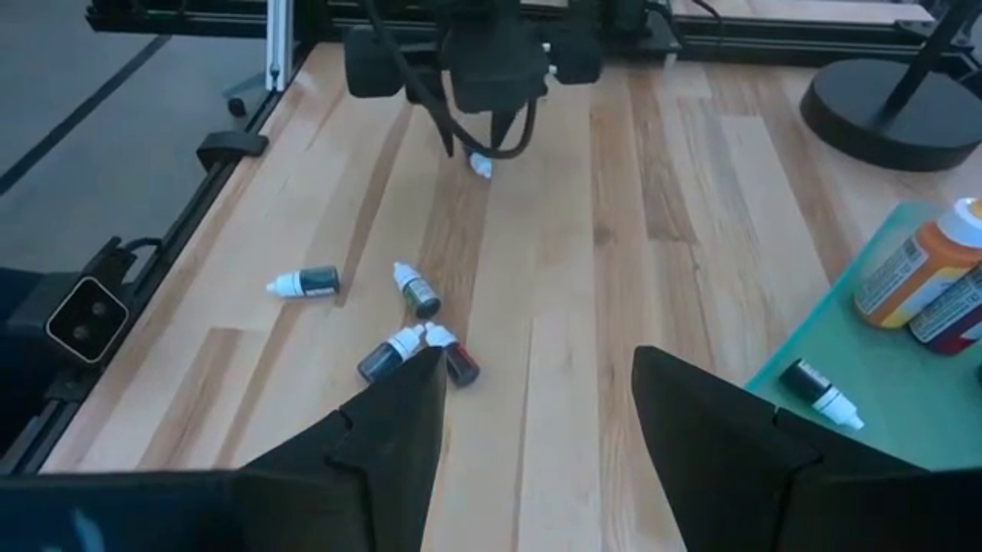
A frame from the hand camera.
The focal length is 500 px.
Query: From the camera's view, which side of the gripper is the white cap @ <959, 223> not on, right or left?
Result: left
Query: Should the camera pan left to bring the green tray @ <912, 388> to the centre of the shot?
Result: no
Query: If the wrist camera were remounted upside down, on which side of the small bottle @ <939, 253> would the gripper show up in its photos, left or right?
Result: right
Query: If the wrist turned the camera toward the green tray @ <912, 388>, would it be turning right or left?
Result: right
